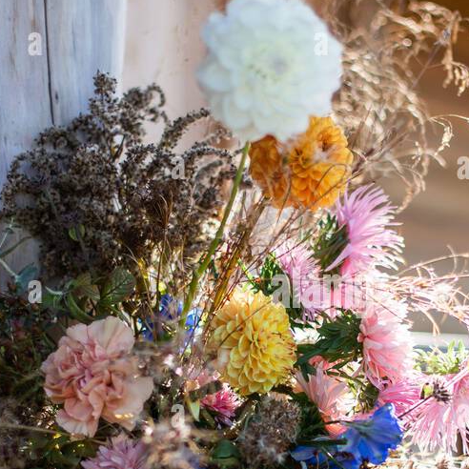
To grasp the flower stem located at (217, 235), the gripper must open about 0.6 cm.
The picture puts the flower stem located at (217, 235) at a depth of 64.3 cm.
The bouquet of flowers located at (250, 400) has a depth from the camera of 67.0 cm.
The distance of the flower stem located at (217, 235) from the bouquet of flowers located at (250, 400) is about 9.8 cm.
